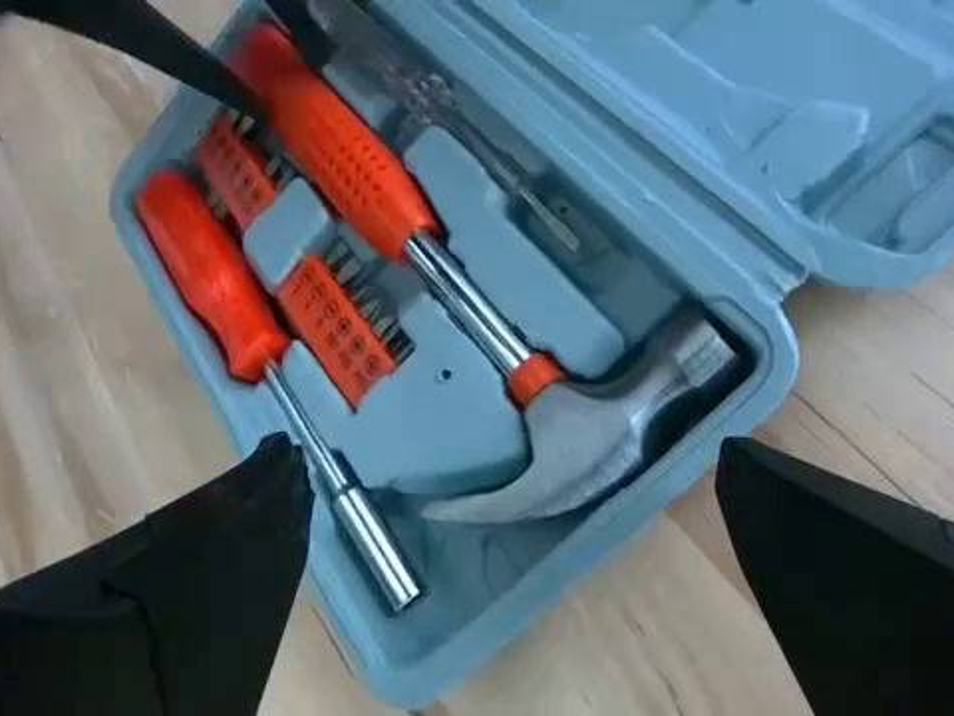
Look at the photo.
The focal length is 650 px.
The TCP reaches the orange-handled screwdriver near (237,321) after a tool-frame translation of 7.8 cm to the left, 0.0 cm up and 8.5 cm forward.
